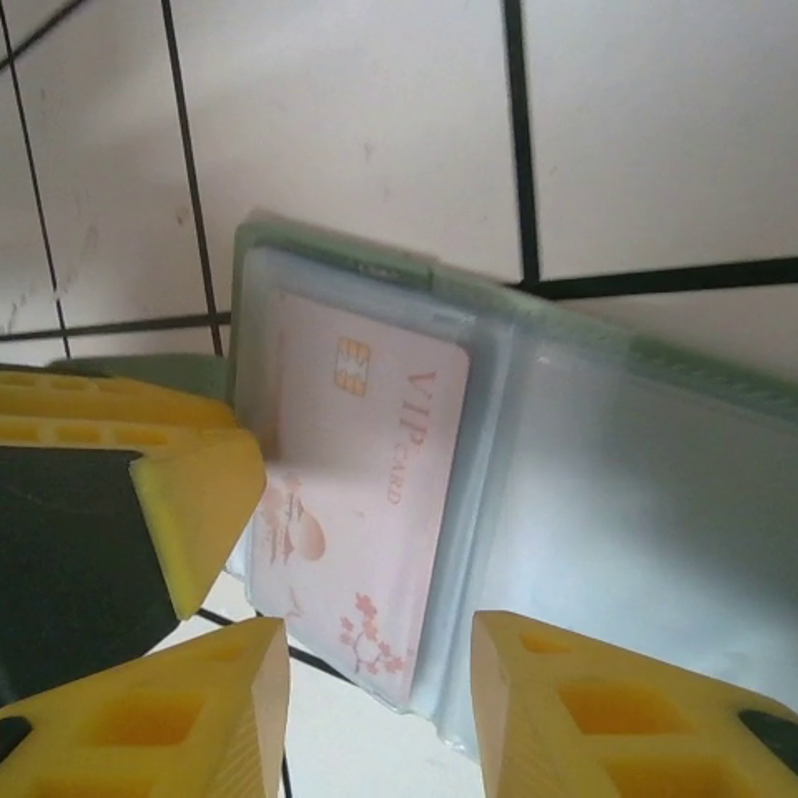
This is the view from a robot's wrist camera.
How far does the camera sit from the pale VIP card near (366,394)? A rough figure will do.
6 inches
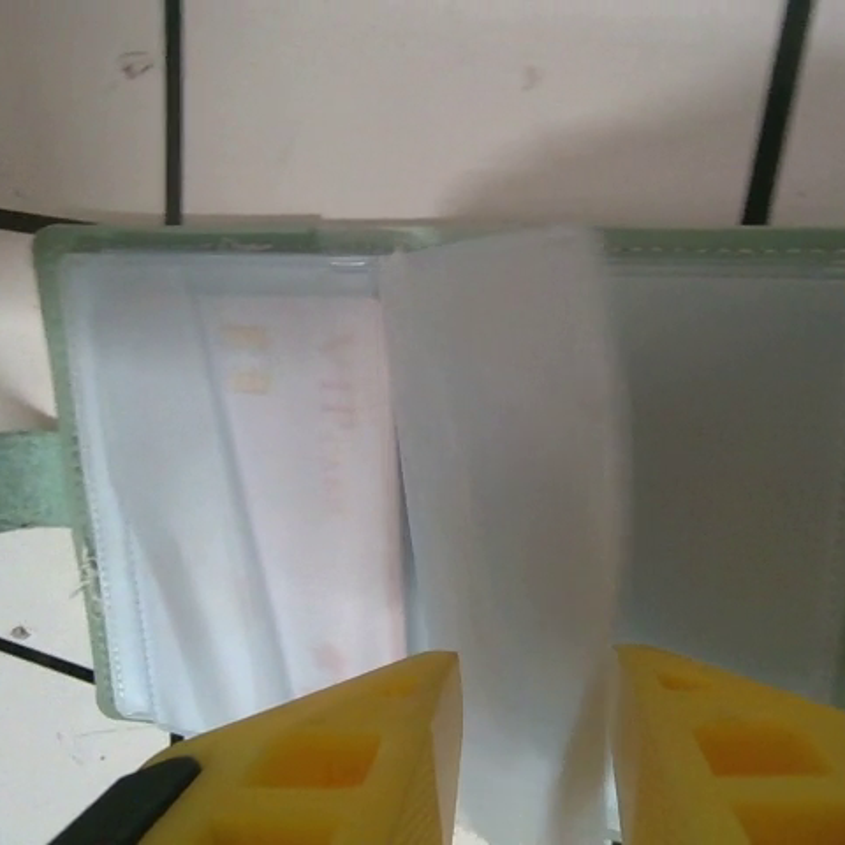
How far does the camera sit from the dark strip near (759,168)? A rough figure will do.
4 inches
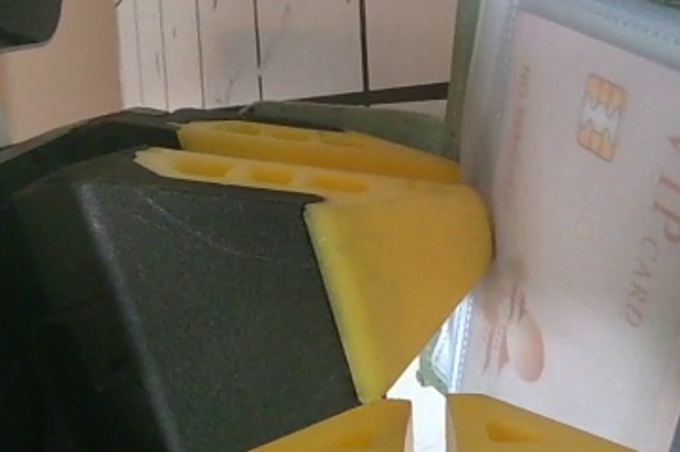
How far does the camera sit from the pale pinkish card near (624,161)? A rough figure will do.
4 inches
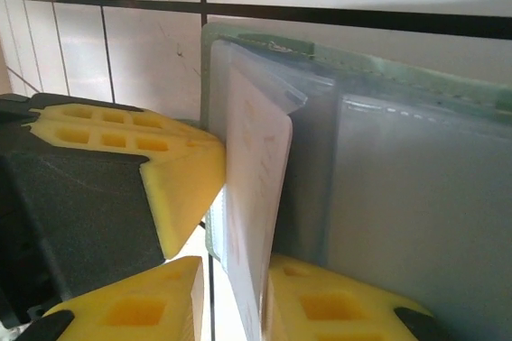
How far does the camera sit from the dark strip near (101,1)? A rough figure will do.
8 inches
